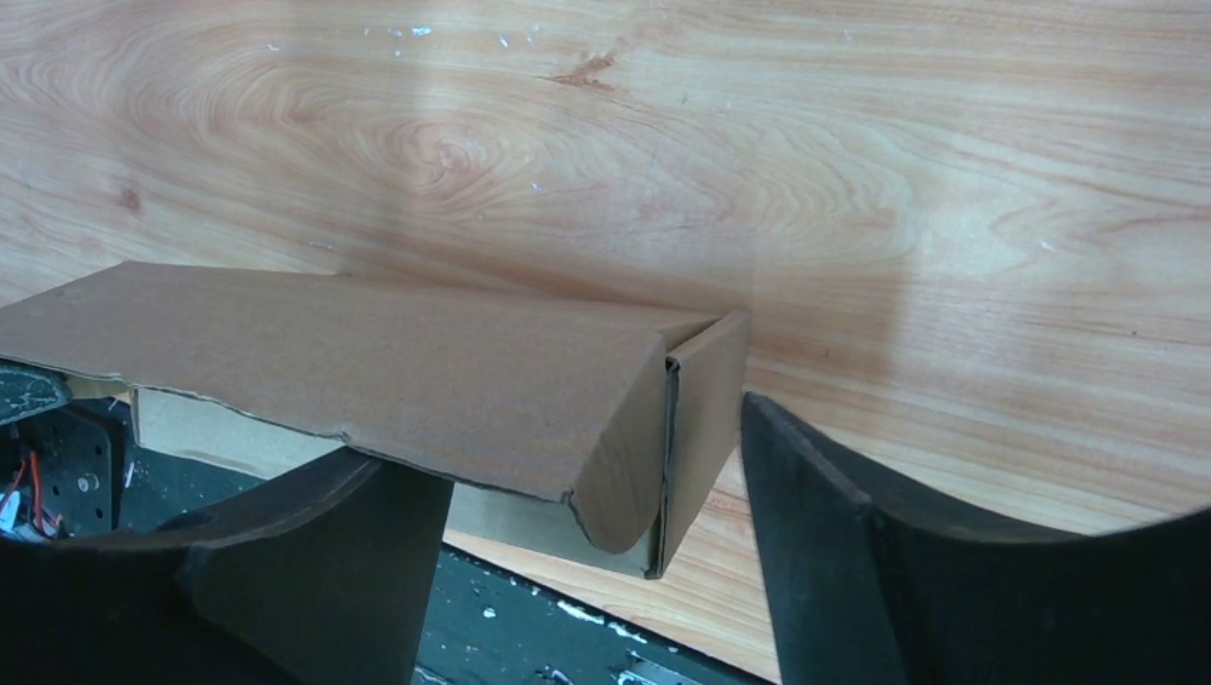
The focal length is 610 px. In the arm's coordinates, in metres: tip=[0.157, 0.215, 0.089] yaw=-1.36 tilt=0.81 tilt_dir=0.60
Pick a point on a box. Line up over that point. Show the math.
Box: at (553, 400)
Where the gripper would land: (667, 360)
Error right in the image ≈ 0.011 m, after correcting for the viewing angle (in raw pixels, the point is left of the landing spot)
Error up in the image ≈ 0.012 m, after correcting for the viewing angle (in raw pixels, the point is below the landing spot)
Image right, in the arm's axes = (cos(yaw), sin(yaw)) = (cos(-1.36), sin(-1.36)) = (0.209, -0.978)
Image up, in the arm's axes = (-sin(yaw), cos(yaw)) = (0.978, 0.209)
Move = error right · image right + error up · image up = 0.011 · (0.209, -0.978) + 0.012 · (0.978, 0.209) = (0.014, -0.008) m
New position = tip + move = (0.157, 0.215) + (0.014, -0.008) = (0.171, 0.207) m
Distance to move = √(0.014² + (-0.008)²) = 0.016 m
Already lined up (within 0.02 m)? 0.016 < 0.02, so yes
